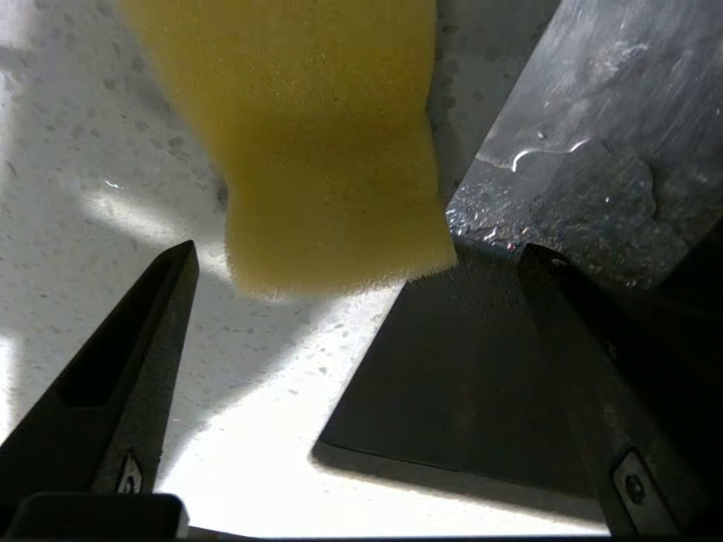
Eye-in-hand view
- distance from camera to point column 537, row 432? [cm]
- 30.5 cm
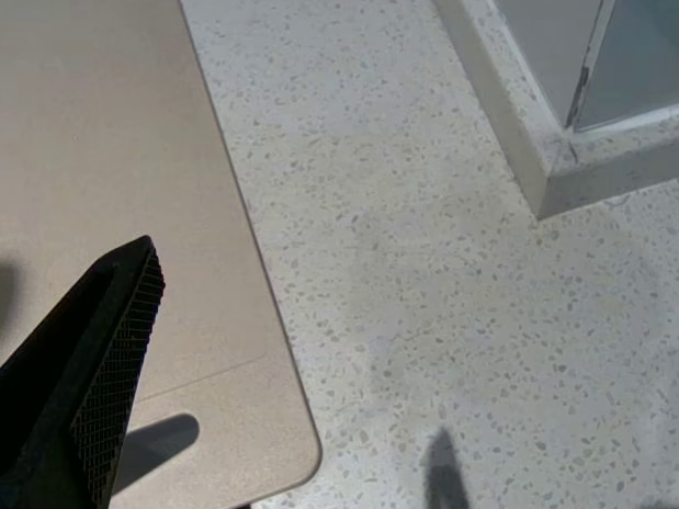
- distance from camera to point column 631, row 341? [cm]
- 32.2 cm
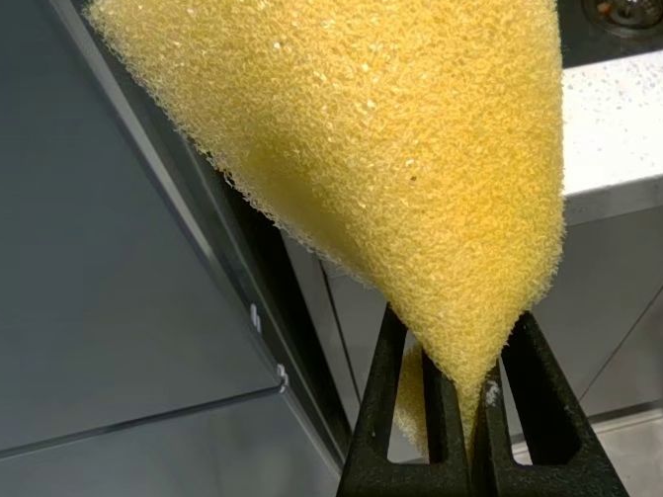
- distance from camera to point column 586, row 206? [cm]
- 39.6 cm
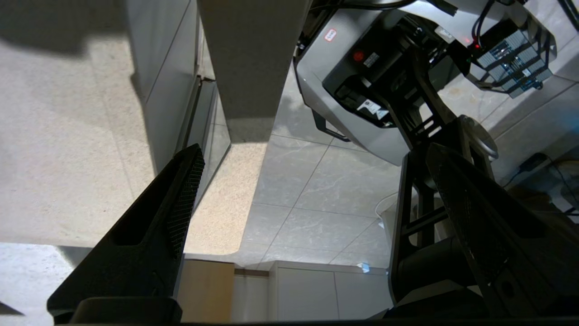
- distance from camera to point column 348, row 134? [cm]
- 94.7 cm
